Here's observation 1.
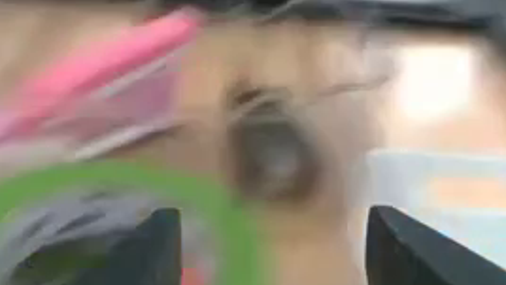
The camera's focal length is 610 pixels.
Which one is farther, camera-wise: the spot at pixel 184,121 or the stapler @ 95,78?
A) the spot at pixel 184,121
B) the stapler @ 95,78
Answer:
A)
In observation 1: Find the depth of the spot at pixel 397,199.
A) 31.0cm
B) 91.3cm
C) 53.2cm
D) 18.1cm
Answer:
A)
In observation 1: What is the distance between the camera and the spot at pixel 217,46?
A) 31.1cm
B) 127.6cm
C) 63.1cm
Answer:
C)
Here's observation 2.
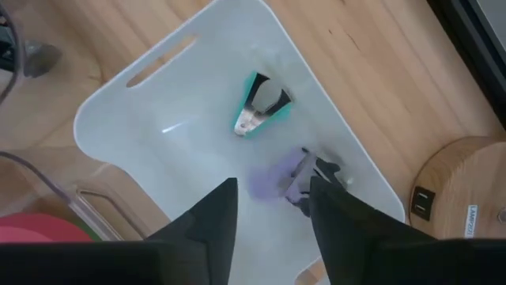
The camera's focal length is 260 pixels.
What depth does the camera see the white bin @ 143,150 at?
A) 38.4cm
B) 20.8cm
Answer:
B)
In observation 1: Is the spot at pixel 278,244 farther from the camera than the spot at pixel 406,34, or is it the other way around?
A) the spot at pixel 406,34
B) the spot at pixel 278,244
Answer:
A)
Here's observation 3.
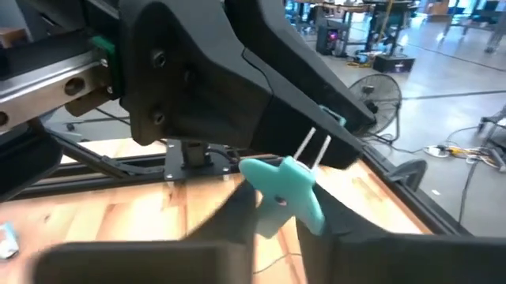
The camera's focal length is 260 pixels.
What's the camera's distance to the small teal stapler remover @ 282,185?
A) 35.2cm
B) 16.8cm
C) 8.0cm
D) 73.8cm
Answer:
C)
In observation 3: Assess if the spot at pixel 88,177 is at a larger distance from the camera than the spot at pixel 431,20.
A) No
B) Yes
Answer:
A)
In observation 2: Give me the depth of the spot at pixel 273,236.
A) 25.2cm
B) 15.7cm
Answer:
A)
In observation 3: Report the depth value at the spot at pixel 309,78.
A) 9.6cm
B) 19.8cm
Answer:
A)
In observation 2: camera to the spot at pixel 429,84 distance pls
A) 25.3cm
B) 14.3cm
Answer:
A)
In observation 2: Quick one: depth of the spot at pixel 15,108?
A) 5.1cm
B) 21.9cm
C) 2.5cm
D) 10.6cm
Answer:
B)
